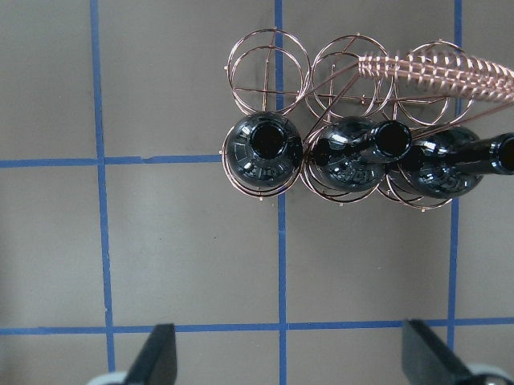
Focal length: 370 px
Can the camera see the basket right now? yes
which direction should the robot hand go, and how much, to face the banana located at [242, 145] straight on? I can't see the banana here.
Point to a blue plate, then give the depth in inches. I'd need a view that shows the blue plate, and this one doesn't.
